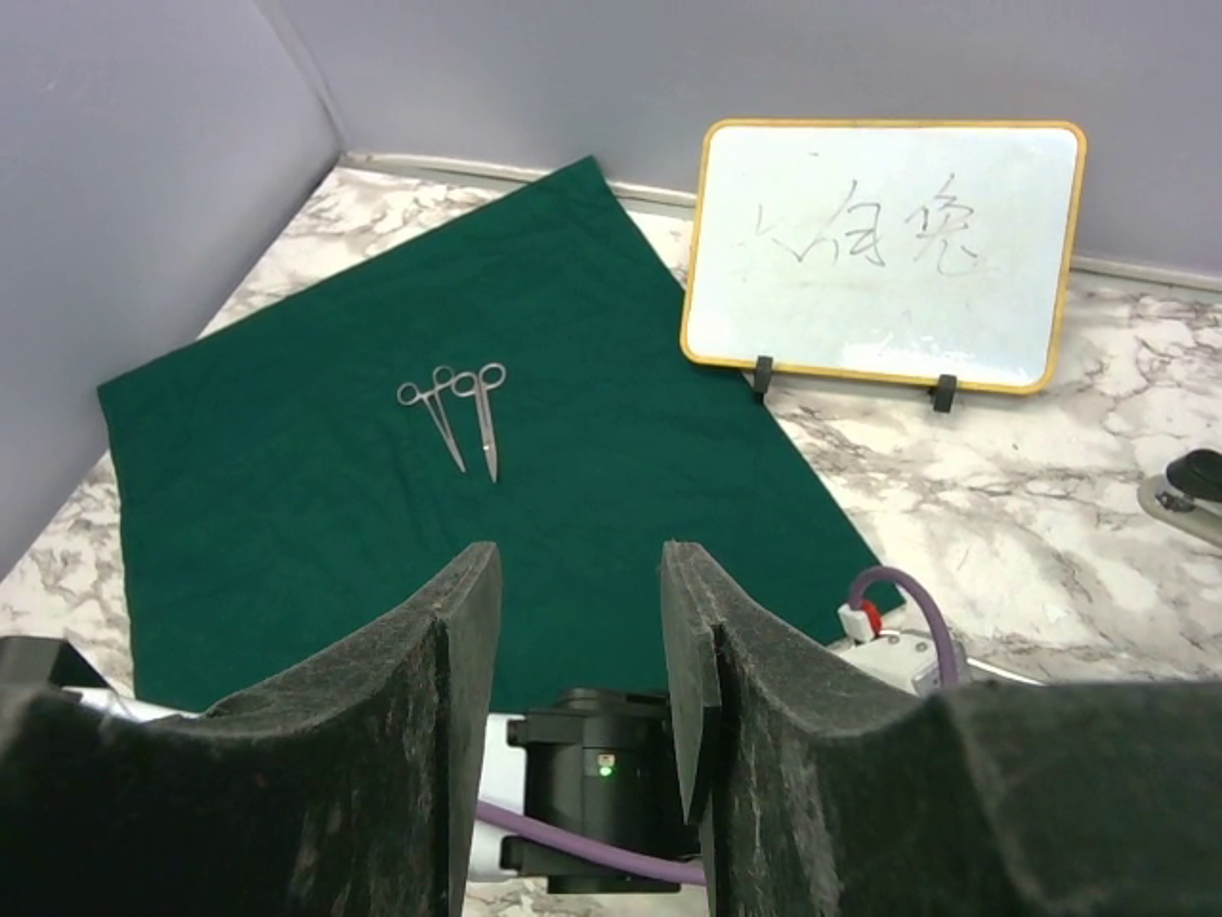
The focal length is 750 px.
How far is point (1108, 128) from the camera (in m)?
0.586
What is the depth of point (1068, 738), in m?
0.033
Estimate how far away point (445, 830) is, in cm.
9.6
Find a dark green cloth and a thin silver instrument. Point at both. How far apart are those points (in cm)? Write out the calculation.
Dark green cloth: at (294, 501), depth ≈ 69.7 cm
Thin silver instrument: at (468, 383), depth ≈ 73.1 cm
Gap across the image ≈ 19.3 cm
Depth gap = 73.1 − 69.7 = 3.4 cm
Distance = √(gap across the image² + depth gap²) = √(19.3² + 3.4²) = 19.6 cm
